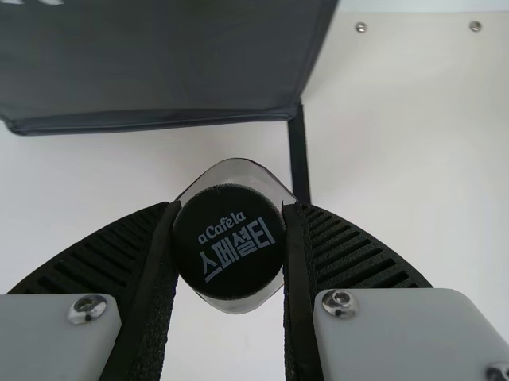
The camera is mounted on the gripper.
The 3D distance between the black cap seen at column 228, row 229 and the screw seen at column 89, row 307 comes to 4.4 centimeters.
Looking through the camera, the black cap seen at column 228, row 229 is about 9.7 centimeters away.
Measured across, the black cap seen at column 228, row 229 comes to 3.5 centimeters.
